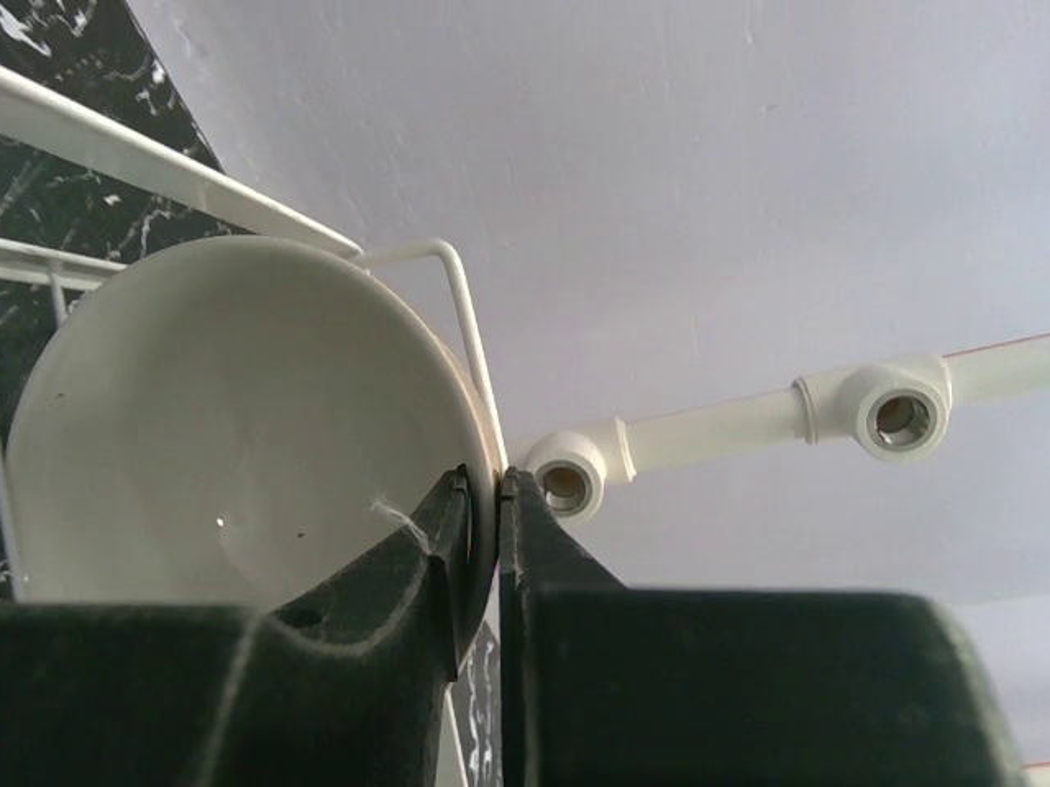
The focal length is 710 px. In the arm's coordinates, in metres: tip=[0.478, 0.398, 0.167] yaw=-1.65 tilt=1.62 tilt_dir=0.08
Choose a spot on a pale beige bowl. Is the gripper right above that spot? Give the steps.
Pale beige bowl: at (217, 427)
Going straight down, the gripper lands at: (183, 546)
Error right in the image ≈ -0.017 m, ignoring height (the point only appears right of the landing spot because of the viewpoint)
Error up in the image ≈ 0.018 m
Image right, in the arm's axes = (cos(yaw), sin(yaw)) = (cos(-1.65), sin(-1.65)) = (-0.079, -0.997)
Image up, in the arm's axes = (-sin(yaw), cos(yaw)) = (0.997, -0.079)
Move = error right × image right + error up × image up = -0.017 × (-0.079, -0.997) + 0.018 × (0.997, -0.079) = (0.019, 0.016) m
New position = tip + move = (0.478, 0.398) + (0.019, 0.016) = (0.497, 0.414) m
Distance to move = √(0.019² + 0.016²) = 0.025 m
Lined up (within 0.02 m)? 0.025 ≥ 0.02, so no
